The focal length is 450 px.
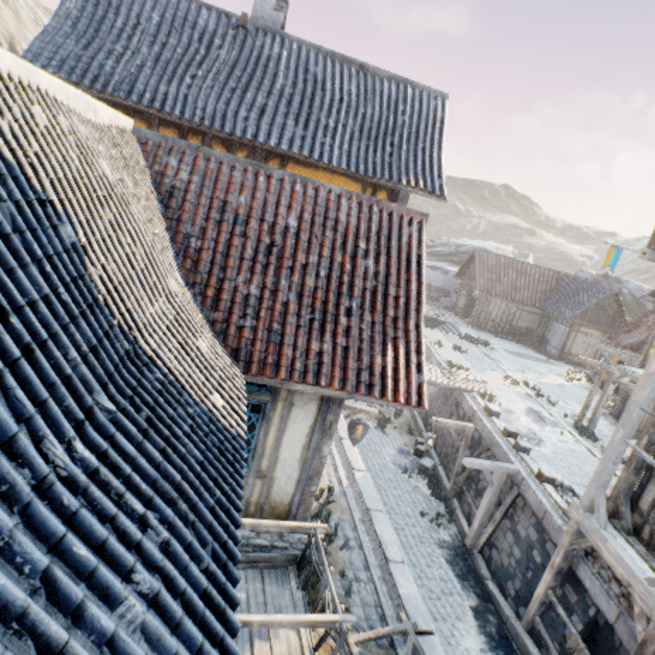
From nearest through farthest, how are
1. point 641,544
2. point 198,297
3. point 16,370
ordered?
point 16,370 < point 198,297 < point 641,544

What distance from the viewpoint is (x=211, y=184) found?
305 inches

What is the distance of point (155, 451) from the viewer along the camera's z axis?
9.78ft

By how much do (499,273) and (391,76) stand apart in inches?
1055

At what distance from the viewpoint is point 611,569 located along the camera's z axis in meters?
9.21

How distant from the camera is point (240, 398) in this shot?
5.70 meters

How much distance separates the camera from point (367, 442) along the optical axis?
65.7 ft

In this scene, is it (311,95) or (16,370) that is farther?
(311,95)

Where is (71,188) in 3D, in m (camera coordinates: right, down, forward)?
(-2.20, -1.20, 3.89)

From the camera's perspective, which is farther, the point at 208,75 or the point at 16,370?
the point at 208,75

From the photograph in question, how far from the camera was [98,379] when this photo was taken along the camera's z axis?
9.50 ft

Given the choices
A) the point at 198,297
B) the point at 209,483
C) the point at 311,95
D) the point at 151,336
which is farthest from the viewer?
the point at 311,95

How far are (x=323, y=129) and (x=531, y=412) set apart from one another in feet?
48.8

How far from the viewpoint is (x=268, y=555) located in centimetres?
746

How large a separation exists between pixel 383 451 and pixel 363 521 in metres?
10.4

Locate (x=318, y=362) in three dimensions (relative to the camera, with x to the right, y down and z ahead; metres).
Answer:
(-0.14, 0.54, 7.12)

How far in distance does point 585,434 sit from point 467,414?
4.89 meters

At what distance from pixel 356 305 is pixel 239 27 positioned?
29.5 feet

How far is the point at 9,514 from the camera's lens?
1.72 metres

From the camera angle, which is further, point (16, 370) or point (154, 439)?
point (154, 439)

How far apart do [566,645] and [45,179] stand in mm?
12560

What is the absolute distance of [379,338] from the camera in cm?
767

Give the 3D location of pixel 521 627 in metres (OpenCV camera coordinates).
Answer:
(4.92, 7.59, 11.42)
